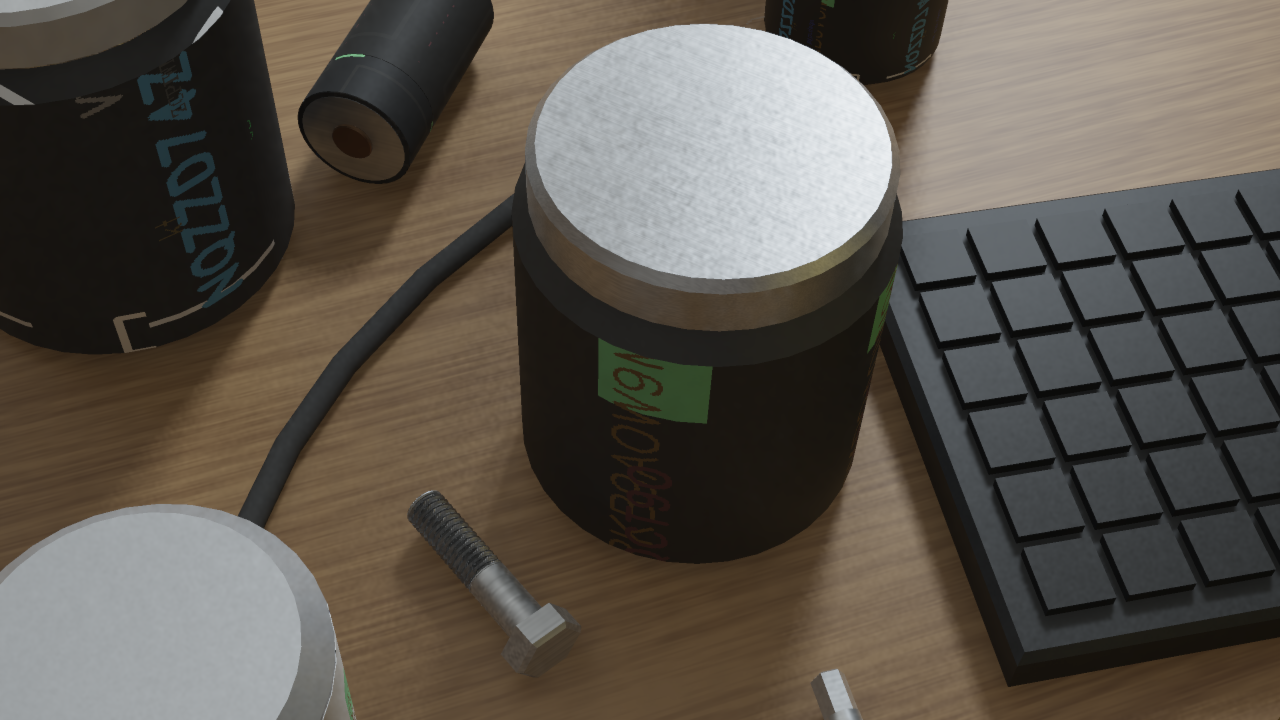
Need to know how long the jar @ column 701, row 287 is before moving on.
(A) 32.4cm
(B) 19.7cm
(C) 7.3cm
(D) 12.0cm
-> (D) 12.0cm
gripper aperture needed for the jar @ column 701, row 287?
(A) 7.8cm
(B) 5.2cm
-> (A) 7.8cm
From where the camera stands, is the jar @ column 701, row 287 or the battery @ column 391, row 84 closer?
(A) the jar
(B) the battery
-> (A) the jar
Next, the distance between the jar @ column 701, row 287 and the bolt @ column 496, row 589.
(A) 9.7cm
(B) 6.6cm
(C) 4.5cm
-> (A) 9.7cm
